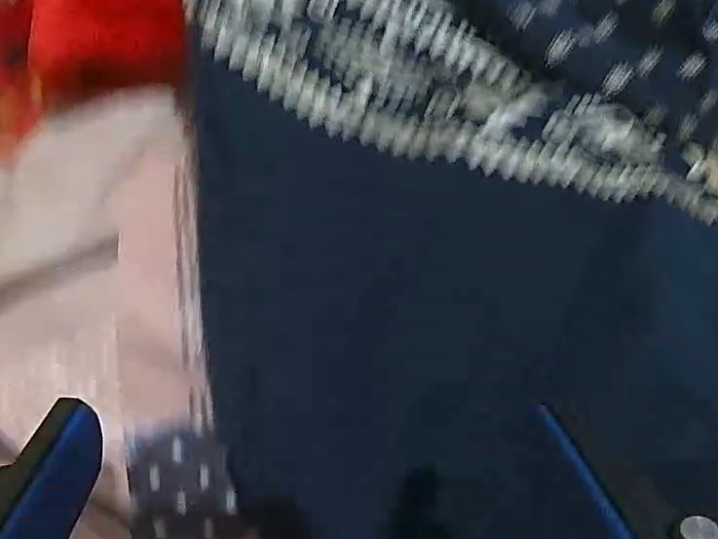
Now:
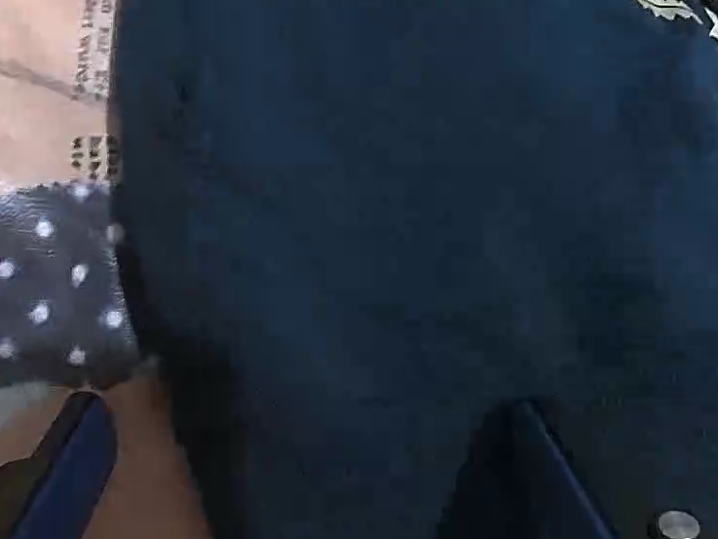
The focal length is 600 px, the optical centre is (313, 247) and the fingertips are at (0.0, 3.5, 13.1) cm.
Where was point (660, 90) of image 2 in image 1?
[618, 273]
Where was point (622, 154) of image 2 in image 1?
[585, 343]
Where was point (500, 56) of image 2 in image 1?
[485, 284]
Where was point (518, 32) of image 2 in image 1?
[500, 259]
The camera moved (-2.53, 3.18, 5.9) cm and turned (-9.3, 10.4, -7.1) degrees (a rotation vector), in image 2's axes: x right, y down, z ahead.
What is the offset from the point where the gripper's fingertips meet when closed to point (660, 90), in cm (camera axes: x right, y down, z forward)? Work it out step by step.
In image 1: (618, 273)
Lens distortion: too large to triangulate
Depth ≈ 14.8 cm
Right of the camera ≈ 10.0 cm
Down from the camera ≈ -4.5 cm
Offset = (right, down, depth) − fingertips = (10.0, -4.5, 14.8) − (0.0, 3.5, 13.1) = (10.0, -8.0, 1.7) cm
Between the fingers? no
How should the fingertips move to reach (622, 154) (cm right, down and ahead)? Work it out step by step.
In image 1: (585, 343)
Lens distortion: large, but it has little effect on this depth
With the camera's turn undone = (585, 343) rotated by (9.3, -10.4, 7.1) degrees = (453, 266)
Parallax in x = 453 − 622 = -169 px
Pixels from centre = 453 − 313 = 140 px
Depth = (focal length × move right − pixels from centre × move ahead) ÷ parallax = (600 × (-2.53) − 140 × 5.9) ÷ (-169) = (-1518 − 826) ÷ (-169) = -2344 ÷ (-169) = 13.9 cm
Right of the camera ≈ 8.0 cm
Down from the camera ≈ -2.4 cm
Offset = (right, down, depth) − fingertips = (8.0, -2.4, 13.9) − (0.0, 3.5, 13.1) = (8.0, -5.9, 0.8) cm
Between the fingers? no
